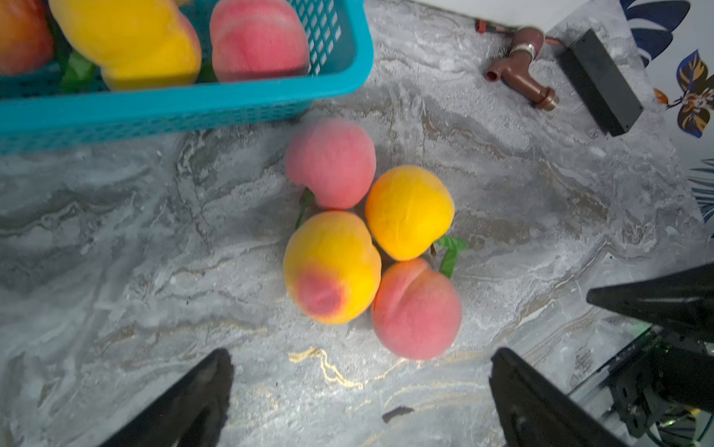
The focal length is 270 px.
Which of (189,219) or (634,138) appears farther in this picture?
(634,138)

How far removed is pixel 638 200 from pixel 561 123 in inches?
6.85

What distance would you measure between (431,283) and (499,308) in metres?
0.145

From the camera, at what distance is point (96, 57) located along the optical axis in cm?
17.0

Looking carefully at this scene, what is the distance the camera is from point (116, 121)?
136 mm

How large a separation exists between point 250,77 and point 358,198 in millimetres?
118

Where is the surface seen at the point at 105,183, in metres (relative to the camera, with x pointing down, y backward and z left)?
(-0.030, -0.219, 0.200)

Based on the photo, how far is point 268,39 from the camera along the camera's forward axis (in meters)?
0.195

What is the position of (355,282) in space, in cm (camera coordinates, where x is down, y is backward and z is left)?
(3.9, -19.6, 0.1)

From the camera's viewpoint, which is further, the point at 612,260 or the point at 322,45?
the point at 612,260

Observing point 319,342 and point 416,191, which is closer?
point 416,191

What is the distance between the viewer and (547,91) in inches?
13.51

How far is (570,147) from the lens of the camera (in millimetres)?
376

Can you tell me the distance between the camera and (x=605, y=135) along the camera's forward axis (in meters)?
0.403

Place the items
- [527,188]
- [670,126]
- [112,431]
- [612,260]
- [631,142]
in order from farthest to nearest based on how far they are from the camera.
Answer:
[670,126] > [631,142] > [612,260] > [527,188] > [112,431]

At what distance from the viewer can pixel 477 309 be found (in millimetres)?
303

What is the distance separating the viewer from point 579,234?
361mm

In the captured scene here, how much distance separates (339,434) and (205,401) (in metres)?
0.212

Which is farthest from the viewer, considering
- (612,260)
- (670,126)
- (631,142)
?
(670,126)

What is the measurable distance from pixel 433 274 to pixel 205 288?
191 mm

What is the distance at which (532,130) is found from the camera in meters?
0.359

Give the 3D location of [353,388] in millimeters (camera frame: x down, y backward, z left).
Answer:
(141, -256, 3)

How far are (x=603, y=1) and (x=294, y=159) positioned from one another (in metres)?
0.617
